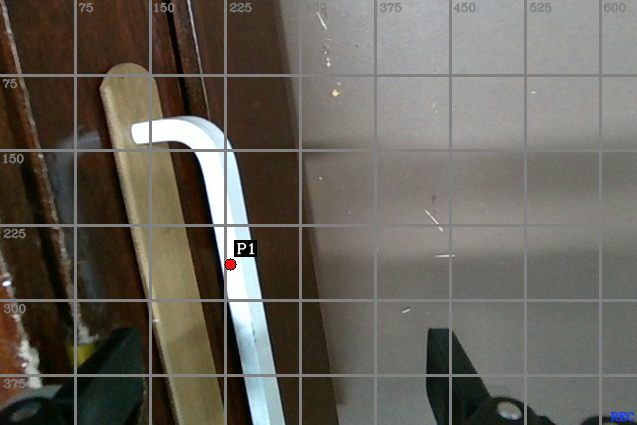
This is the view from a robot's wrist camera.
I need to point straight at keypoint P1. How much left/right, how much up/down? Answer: 2.0 cm to the left / 2.3 cm up
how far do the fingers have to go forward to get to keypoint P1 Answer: 1.0 cm
